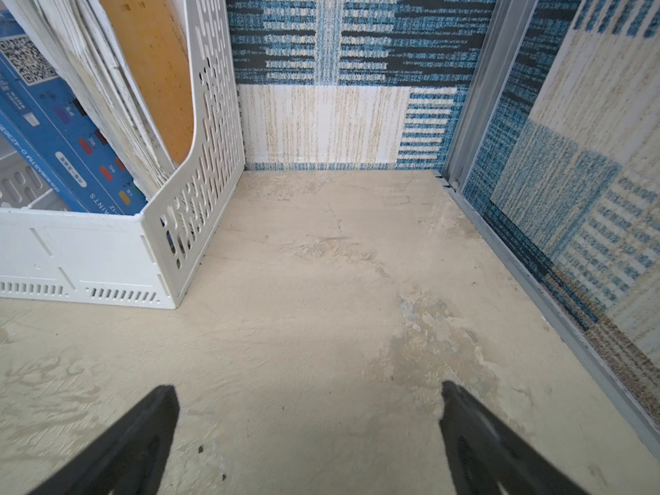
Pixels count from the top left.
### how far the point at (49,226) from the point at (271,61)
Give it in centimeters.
32.7 cm

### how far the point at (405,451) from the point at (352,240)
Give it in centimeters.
19.2 cm

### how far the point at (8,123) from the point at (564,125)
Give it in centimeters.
49.0 cm

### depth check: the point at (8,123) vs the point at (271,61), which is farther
The point at (271,61)

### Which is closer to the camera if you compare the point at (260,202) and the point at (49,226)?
The point at (49,226)

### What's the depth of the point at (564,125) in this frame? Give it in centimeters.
32.1 cm

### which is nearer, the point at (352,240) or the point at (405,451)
The point at (405,451)

